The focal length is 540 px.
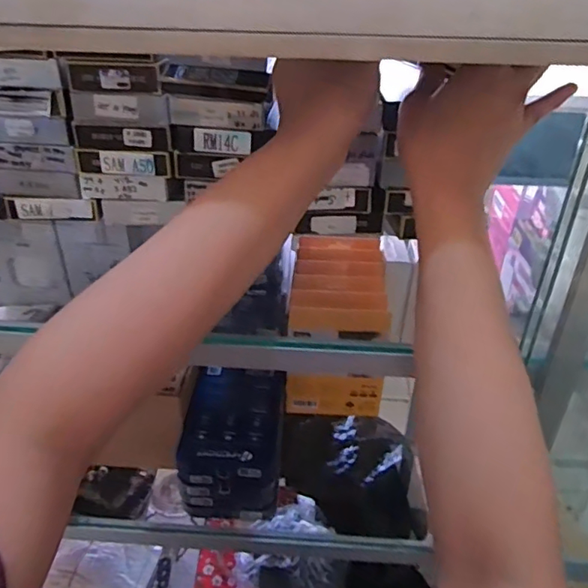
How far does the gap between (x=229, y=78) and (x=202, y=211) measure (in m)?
0.191

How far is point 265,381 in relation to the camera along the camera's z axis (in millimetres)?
559

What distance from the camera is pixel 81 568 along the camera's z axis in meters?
0.651

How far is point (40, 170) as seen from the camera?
51.0 centimetres

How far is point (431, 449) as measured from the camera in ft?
1.038

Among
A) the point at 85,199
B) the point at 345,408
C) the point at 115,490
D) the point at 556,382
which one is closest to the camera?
the point at 556,382

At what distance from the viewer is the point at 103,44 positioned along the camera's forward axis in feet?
0.779

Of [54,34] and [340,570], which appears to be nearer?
[54,34]

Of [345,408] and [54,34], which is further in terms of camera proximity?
[345,408]

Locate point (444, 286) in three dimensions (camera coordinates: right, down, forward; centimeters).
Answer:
(8.8, -0.5, 31.3)

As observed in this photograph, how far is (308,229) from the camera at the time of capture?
508mm

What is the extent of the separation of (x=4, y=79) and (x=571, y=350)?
19.60 inches

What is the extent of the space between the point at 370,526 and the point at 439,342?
15.98 inches

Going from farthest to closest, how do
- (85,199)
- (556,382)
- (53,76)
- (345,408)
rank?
(345,408), (85,199), (53,76), (556,382)

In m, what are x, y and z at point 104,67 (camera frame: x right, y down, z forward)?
(-0.161, -0.193, 0.455)

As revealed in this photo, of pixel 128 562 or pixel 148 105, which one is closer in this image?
pixel 148 105

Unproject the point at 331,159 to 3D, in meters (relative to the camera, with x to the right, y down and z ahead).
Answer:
(0.022, -0.080, 0.316)

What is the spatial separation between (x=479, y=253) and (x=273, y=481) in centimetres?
29.2

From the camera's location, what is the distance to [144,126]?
0.478 m

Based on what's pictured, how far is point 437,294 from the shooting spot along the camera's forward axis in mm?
315

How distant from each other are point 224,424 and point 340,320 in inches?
6.13

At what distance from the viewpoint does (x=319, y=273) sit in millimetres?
606
